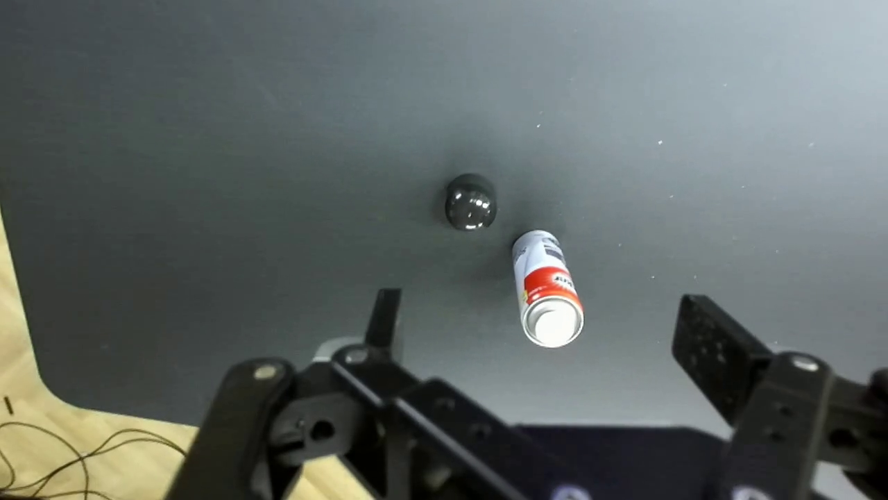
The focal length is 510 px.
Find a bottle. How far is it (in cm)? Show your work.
Pixel: (547, 280)
Endpoints: (517, 293), (573, 285)
Size in pixels = sqrt((573 - 517)^2 + (293 - 285)^2) = 57 px
Actual size ≈ 4.9 cm
Depth = focal length * actual size / size in pixels = 510 * 4.9 / 57 = 43.8 cm
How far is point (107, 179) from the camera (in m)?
0.551
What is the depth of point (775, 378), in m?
0.108
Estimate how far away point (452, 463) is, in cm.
8.0
